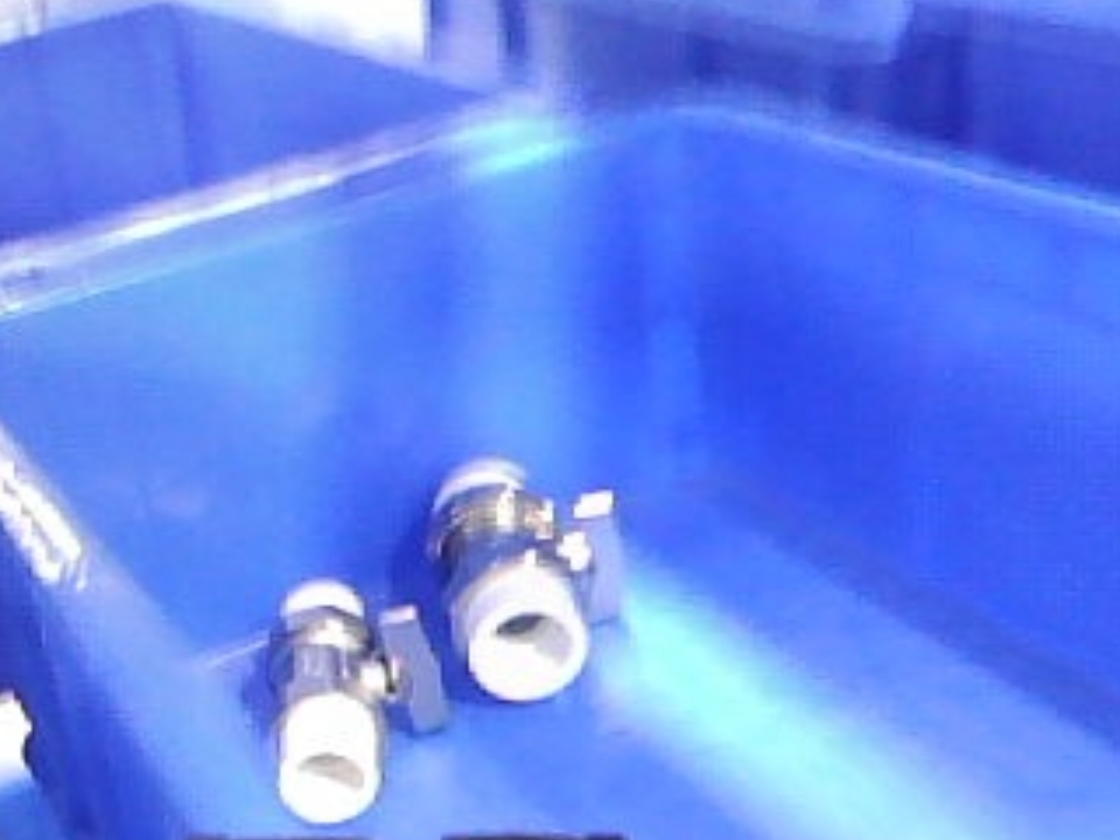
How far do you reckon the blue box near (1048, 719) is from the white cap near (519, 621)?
16.3 centimetres.
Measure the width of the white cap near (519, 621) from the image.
4.0 centimetres.
